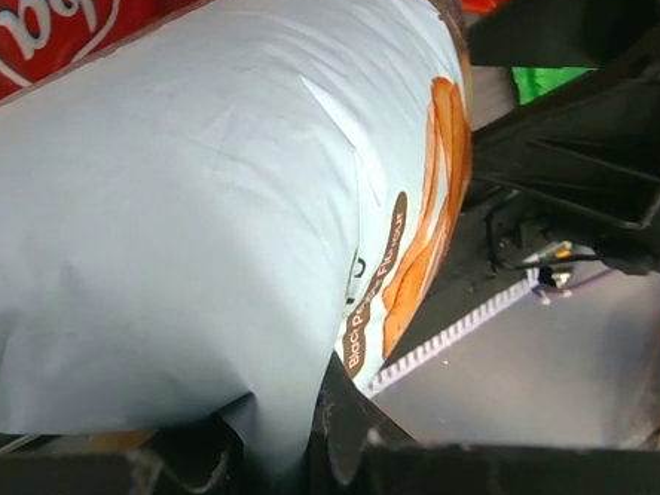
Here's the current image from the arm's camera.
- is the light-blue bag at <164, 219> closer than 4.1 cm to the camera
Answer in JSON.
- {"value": false}
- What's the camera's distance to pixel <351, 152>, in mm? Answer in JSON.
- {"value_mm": 115}
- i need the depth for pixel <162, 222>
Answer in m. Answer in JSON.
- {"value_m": 0.083}
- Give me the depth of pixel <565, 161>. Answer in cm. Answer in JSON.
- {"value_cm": 22.7}
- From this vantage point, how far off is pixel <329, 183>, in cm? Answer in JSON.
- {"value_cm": 10.7}
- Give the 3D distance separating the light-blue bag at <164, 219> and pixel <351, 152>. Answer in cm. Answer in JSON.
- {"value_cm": 4.5}
